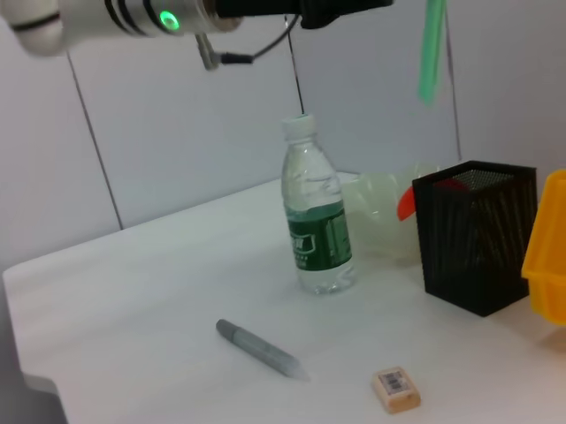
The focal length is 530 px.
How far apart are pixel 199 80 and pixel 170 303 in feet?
1.620

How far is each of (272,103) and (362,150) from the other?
0.691 feet

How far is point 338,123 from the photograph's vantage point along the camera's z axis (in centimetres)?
99.2

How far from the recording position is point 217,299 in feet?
1.954

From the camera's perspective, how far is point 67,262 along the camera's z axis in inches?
32.51

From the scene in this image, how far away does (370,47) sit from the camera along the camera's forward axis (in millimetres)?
848

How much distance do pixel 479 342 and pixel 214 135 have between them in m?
0.690

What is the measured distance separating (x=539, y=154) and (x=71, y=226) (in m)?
0.724

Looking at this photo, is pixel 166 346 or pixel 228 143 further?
pixel 228 143

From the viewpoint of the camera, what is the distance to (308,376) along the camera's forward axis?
0.424 meters

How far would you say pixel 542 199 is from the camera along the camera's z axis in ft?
1.251

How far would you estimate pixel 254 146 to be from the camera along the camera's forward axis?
104.4 centimetres

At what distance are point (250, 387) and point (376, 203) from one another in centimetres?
36.7

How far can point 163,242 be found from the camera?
834 mm

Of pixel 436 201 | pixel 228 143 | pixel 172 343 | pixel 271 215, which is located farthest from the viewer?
pixel 228 143

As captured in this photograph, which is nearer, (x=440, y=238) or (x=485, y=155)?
(x=440, y=238)

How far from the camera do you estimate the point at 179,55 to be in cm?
93.9

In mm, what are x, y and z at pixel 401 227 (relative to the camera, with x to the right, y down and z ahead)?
(123, 16, 589)

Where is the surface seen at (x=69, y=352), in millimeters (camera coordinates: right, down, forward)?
(-221, 141, 543)

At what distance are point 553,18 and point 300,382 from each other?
1.539ft

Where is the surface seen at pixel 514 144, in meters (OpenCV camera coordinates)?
(0.283, -0.087, 0.678)

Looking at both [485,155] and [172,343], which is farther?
[485,155]

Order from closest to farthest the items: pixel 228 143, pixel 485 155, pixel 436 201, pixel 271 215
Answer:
pixel 436 201 < pixel 485 155 < pixel 271 215 < pixel 228 143
